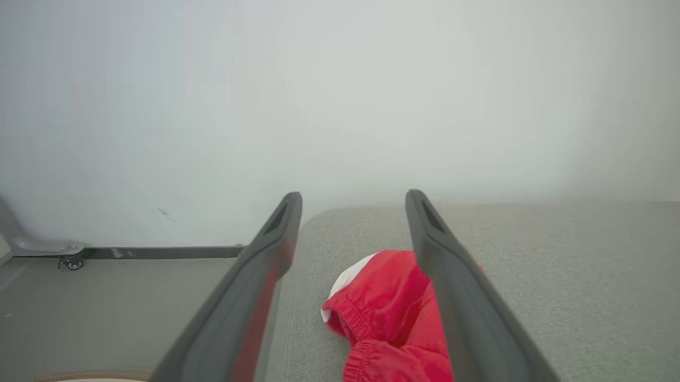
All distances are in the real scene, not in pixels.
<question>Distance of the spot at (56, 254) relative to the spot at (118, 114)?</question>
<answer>I'd say 528 mm.</answer>
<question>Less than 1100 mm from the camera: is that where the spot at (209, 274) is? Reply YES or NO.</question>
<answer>YES.</answer>
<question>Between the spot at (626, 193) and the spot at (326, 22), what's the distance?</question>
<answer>Estimated: 1086 mm.</answer>
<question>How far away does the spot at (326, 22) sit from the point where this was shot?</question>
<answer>The camera is 557 mm from the spot at (326, 22).</answer>
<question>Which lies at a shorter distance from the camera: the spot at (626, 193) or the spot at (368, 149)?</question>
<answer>Looks like the spot at (368, 149).</answer>
